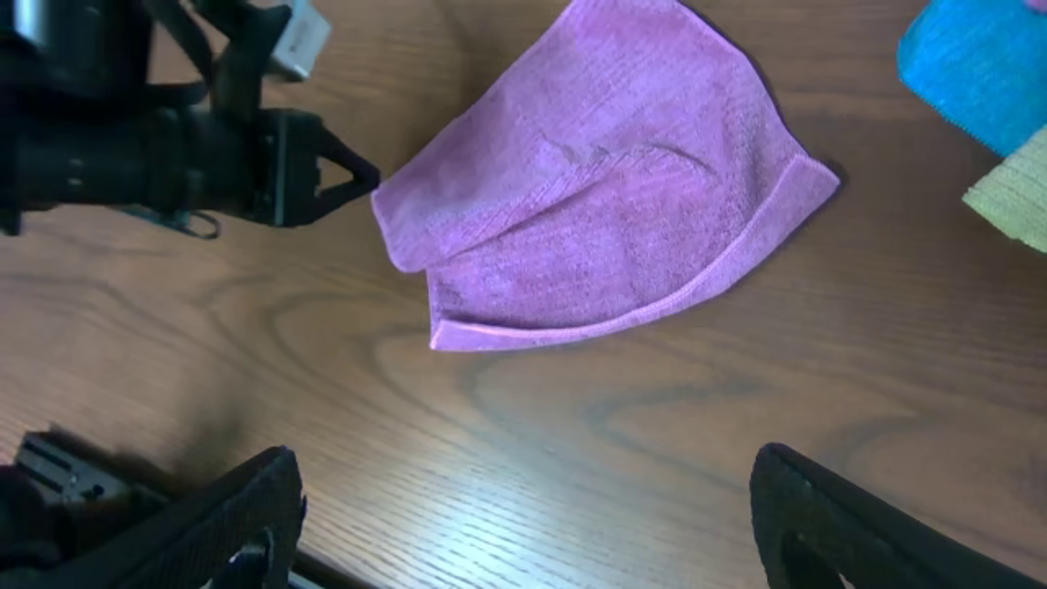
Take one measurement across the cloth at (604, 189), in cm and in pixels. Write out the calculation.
True size ≈ 29.7 cm
Opposite edges: (437, 348), (745, 57)
Size in the image = √((745 - 437)² + (348 - 57)²) = 424 px
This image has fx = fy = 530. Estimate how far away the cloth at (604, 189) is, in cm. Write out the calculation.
Depth = focal length · true size / size in the image = 530 · 29.7 / 424 = 37.1 cm
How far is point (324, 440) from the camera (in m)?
0.419
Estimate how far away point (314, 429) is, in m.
0.425
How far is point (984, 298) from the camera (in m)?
0.290
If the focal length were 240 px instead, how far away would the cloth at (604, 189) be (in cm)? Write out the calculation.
Depth = focal length · true size / size in the image = 240 · 29.7 / 424 = 16.8 cm
